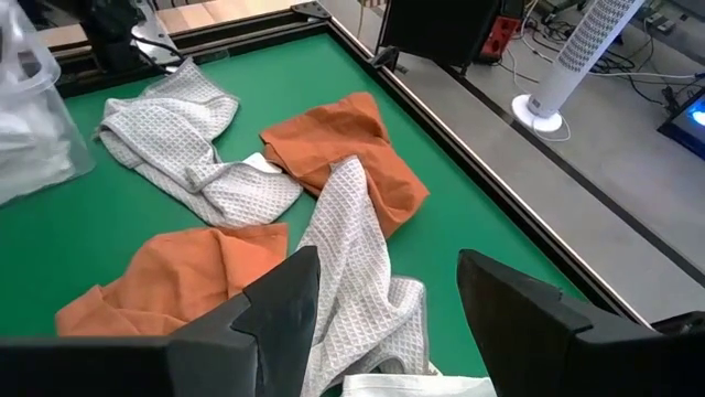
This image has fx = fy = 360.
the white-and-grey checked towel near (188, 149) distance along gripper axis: 368 millimetres
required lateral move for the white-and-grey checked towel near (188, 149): left
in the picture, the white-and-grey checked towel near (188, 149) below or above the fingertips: above
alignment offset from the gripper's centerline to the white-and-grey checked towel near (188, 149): left by 238 millimetres, down by 50 millimetres
